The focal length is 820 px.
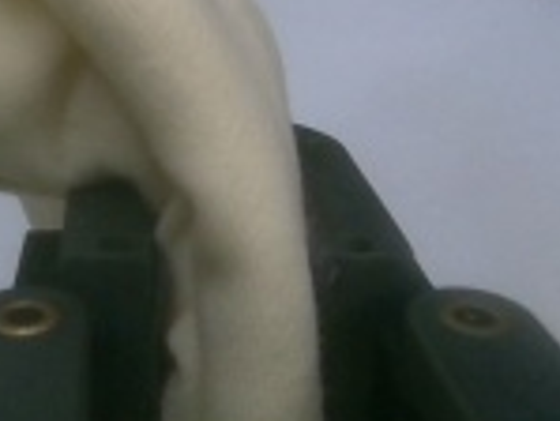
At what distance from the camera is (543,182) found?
466mm

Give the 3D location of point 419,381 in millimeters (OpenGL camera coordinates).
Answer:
(11, -14, -74)

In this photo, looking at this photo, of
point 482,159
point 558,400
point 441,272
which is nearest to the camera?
point 558,400

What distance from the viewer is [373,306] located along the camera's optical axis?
0.08m

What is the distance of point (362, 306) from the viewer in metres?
0.08

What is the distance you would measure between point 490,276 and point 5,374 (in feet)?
1.19

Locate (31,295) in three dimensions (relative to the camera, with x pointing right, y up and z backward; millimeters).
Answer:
(-23, -8, -73)

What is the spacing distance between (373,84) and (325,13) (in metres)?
0.07

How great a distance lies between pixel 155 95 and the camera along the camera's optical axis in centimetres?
8.2

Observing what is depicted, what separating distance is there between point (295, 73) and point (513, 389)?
1.387 ft

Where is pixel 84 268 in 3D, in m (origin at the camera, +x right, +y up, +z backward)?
(-0.019, -0.006, -0.078)

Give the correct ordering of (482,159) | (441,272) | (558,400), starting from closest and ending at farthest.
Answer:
(558,400) → (441,272) → (482,159)

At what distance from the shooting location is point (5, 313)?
0.07m

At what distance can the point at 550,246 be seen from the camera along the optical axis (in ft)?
1.41

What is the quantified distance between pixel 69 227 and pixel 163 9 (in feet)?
0.08

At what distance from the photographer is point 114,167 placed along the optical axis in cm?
9.1

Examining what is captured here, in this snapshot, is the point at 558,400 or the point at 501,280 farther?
the point at 501,280

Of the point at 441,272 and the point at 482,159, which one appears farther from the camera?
the point at 482,159

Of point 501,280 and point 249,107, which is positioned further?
point 501,280

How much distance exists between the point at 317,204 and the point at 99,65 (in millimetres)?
28

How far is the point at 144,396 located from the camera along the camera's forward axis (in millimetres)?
80

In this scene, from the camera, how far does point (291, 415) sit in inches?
3.29

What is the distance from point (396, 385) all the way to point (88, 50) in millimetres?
44
